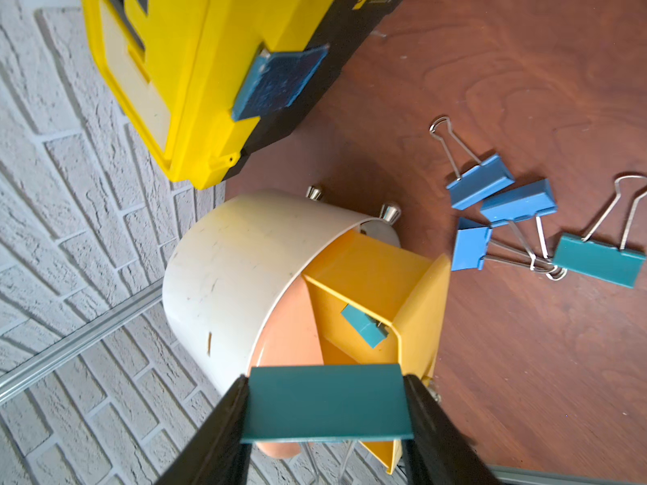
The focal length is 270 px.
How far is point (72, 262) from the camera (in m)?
0.496
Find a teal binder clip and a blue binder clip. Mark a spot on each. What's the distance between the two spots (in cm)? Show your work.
Teal binder clip: at (593, 258), depth ≈ 22.4 cm
Blue binder clip: at (488, 177), depth ≈ 24.5 cm
Offset in the image plane ≈ 10.0 cm
Depth offset = 24.5 − 22.4 = 2.1 cm
Total distance = √(offset in the image plane² + depth offset²) = √(10.0² + 2.1²) = 10.2 cm
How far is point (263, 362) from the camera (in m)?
0.203
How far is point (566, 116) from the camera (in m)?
0.204
